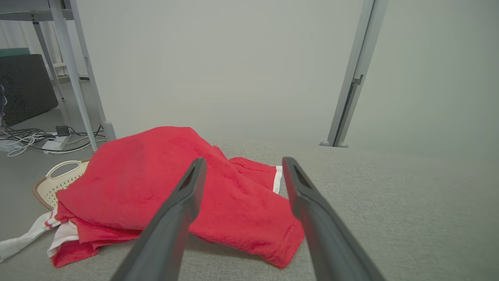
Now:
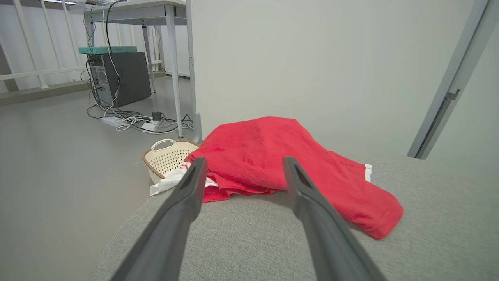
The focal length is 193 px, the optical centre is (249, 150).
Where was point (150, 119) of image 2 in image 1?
[54, 136]
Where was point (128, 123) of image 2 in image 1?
[25, 145]
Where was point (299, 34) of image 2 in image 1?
[207, 25]
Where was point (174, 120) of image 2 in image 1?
[86, 133]
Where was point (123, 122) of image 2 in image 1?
[17, 145]
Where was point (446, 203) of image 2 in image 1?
[355, 198]
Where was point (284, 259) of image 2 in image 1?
out of view
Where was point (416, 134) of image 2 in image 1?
[333, 120]
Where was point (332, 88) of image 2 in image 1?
[251, 83]
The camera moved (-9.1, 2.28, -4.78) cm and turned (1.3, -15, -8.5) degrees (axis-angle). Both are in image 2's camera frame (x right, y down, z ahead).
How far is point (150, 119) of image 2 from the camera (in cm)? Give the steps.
Match in image 1: (54, 136)
Lens distortion: too large to triangulate
Estimated depth ≈ 146.5 cm
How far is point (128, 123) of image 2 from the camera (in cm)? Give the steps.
Match in image 1: (25, 145)
Lens distortion: too large to triangulate
Estimated depth ≈ 145.6 cm
